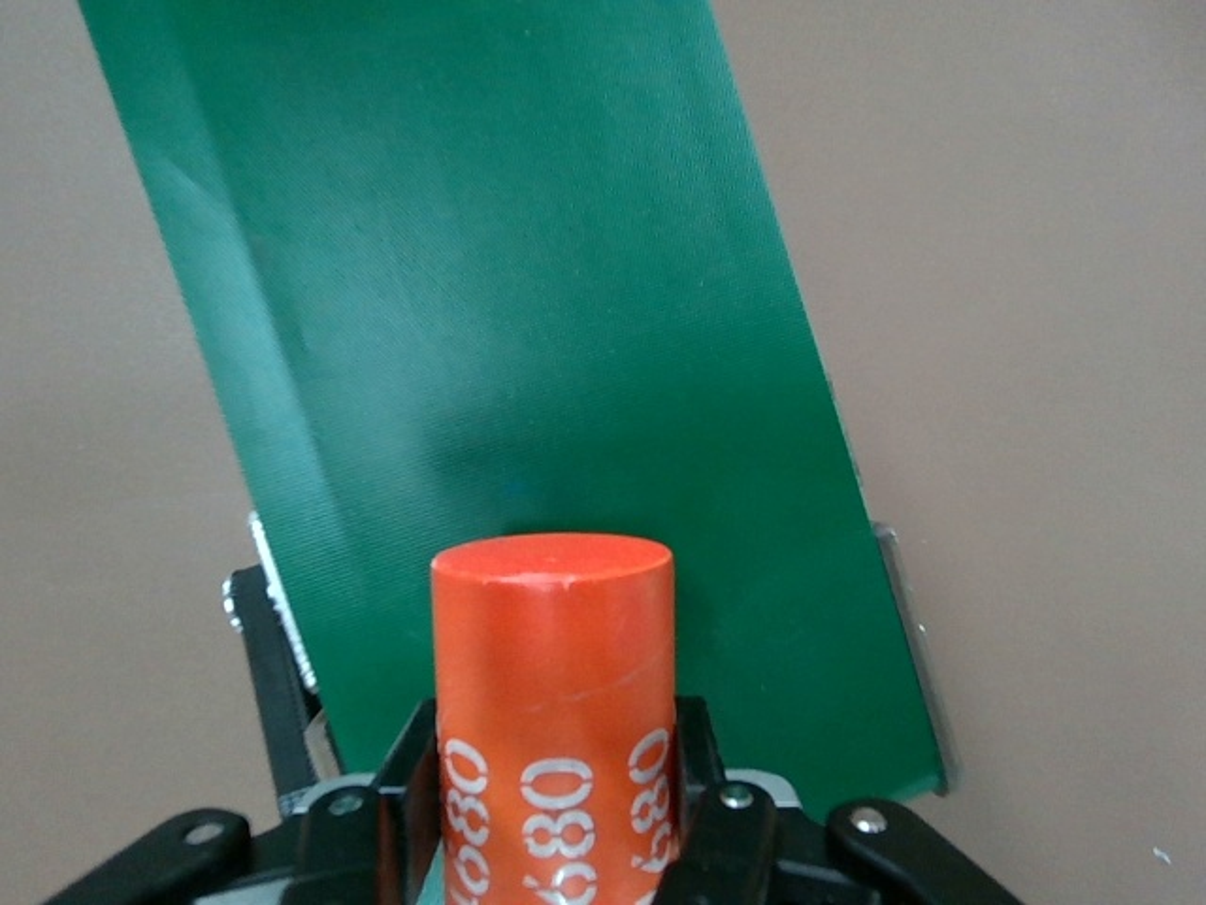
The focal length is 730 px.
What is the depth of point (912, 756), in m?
0.195
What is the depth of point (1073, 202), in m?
0.274
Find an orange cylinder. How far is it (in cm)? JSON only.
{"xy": [554, 623], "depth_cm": 11.7}
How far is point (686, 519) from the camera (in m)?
0.189
